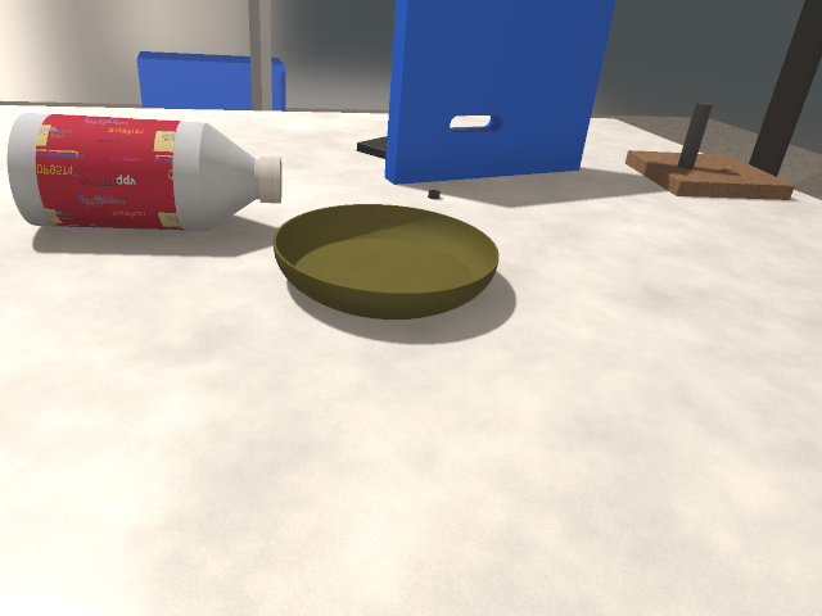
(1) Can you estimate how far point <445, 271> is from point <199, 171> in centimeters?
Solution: 15.9
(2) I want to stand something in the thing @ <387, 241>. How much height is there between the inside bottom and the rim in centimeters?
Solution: 2.0
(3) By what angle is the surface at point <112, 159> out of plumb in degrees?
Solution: 31
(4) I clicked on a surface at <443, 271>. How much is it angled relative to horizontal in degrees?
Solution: 0
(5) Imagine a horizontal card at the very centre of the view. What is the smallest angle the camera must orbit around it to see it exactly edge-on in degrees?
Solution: 28
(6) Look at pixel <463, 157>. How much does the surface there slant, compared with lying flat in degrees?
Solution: 90
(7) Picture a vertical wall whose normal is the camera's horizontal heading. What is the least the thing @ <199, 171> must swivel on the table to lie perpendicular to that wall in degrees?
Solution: 80
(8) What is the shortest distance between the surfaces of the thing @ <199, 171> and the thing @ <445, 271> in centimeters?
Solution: 2.3
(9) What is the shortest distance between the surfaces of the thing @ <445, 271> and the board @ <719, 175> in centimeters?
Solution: 27.9
